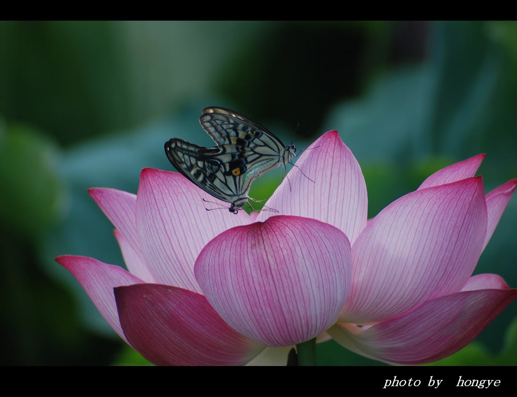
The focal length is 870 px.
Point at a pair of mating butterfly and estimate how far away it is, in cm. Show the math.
Location: (229, 156)
Edges: (169, 159), (295, 151)
Apparent span = √((295 - 169)² + (159 - 151)²) = 126 px
Real span ≈ 6.1 cm
Depth = focal length · real span / apparent span = 870 · 6.1 / 126 = 42.1 cm
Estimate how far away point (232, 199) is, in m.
0.408
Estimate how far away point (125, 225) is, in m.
0.414
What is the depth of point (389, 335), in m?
0.382
